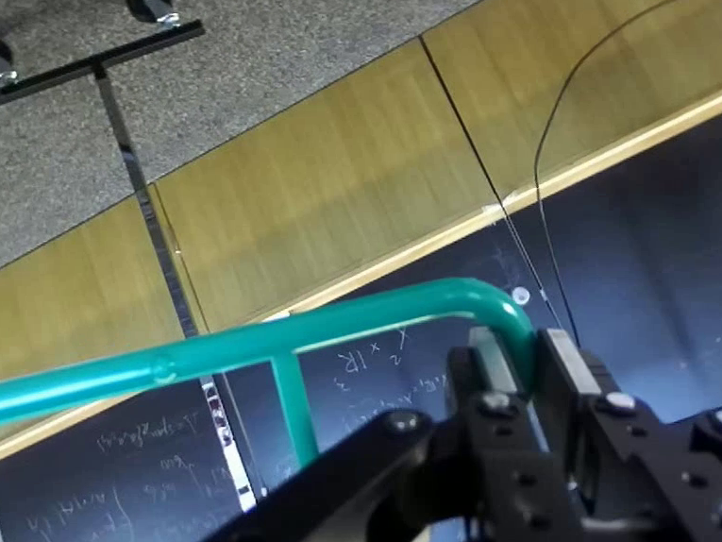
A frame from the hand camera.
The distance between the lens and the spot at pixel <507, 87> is two hundred three centimetres.
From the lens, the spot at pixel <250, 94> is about two hundred ten centimetres away.
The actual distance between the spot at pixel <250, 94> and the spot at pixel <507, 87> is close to eighty-one centimetres.
